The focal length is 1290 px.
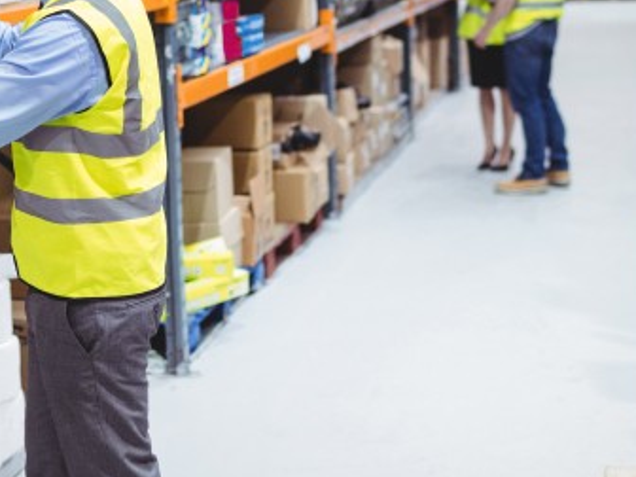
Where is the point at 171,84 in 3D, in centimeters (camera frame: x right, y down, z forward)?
(-52, -55, 456)

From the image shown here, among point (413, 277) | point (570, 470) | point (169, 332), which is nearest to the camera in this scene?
point (570, 470)

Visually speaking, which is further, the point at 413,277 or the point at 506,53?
the point at 506,53

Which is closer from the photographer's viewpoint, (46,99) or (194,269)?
(46,99)

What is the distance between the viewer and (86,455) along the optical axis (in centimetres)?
267

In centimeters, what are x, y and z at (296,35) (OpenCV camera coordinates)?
(-11, -102, 644)

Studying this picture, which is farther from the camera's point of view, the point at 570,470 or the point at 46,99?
the point at 570,470

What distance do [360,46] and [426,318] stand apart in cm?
353

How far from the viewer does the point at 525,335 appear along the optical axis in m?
5.24

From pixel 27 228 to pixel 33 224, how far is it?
0.02 m

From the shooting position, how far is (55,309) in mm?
2651

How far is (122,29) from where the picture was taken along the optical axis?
2.59m

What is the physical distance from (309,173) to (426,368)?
1743 mm

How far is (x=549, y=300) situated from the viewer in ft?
18.7

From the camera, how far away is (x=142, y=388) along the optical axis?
275cm

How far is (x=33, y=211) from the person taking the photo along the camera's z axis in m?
2.67

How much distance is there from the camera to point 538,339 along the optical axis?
17.0 ft

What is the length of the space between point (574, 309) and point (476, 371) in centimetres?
90

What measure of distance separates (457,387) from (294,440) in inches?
29.7

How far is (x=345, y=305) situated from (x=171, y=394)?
1267 mm

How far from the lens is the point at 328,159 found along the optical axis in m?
7.12

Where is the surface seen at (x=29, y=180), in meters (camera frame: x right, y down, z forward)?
(-0.61, -0.12, 2.66)

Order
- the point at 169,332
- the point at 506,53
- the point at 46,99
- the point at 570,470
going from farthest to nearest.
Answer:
the point at 506,53 > the point at 169,332 > the point at 570,470 > the point at 46,99
